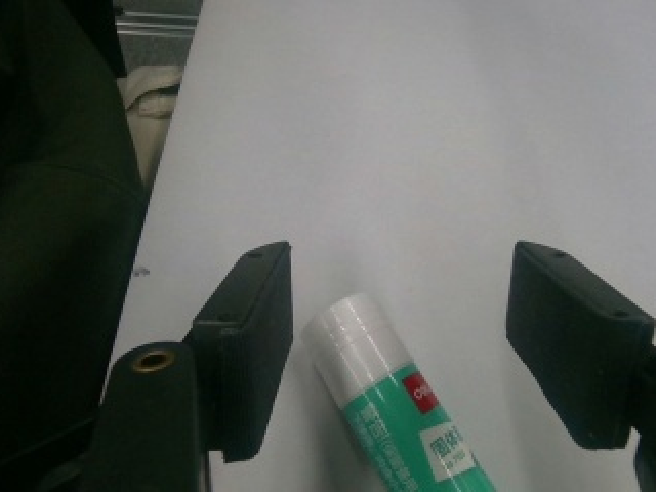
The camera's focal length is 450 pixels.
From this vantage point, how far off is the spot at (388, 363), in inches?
4.9 inches from the camera.

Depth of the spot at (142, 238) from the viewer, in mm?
The depth is 165 millimeters.

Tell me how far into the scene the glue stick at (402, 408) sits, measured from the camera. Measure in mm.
Approximately 120 millimeters.

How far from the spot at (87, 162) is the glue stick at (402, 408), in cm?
They're about 16.9 centimeters apart.

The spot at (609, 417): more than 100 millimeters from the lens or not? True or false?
False.

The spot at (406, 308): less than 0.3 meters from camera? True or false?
True.

